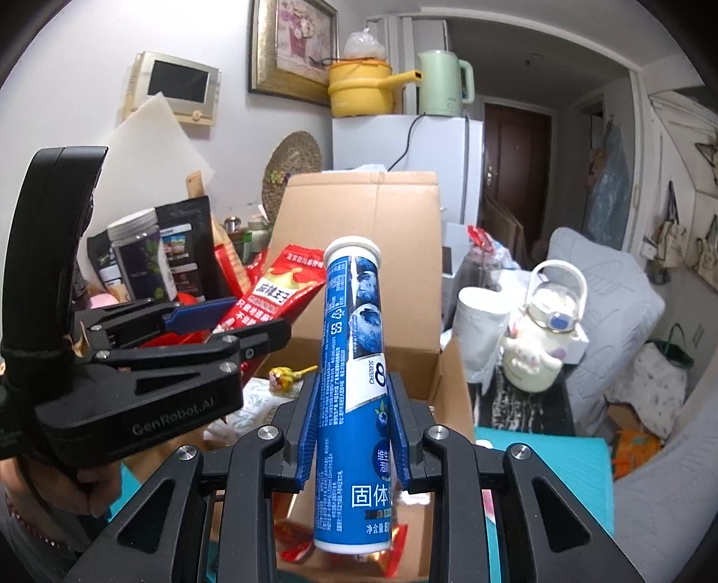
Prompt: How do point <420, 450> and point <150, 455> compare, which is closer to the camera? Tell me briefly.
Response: Point <420, 450> is nearer.

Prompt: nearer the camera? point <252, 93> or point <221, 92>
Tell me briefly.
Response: It's point <221, 92>.

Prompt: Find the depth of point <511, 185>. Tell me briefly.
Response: About 113.4 in.

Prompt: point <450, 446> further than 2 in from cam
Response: Yep

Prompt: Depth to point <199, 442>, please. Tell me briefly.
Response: It's 8.6 in away.

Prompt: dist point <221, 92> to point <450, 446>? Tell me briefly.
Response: Straight line: 29.4 in.

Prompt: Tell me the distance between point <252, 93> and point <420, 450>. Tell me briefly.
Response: Estimated: 32.2 in.

